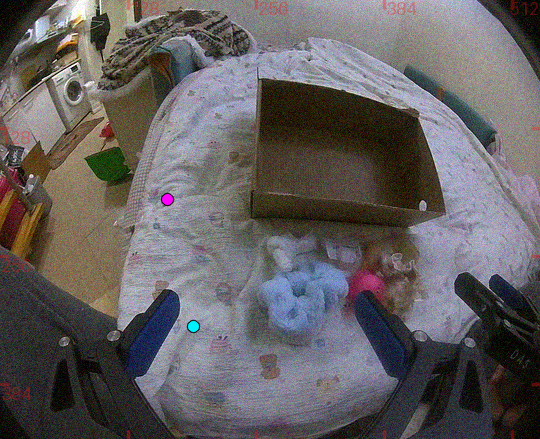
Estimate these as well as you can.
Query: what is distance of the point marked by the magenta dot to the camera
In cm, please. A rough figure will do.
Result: 28 centimetres.
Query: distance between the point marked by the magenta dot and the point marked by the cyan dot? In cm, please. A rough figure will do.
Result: 19 centimetres.
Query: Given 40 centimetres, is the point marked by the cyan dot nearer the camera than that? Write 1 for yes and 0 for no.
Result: 1
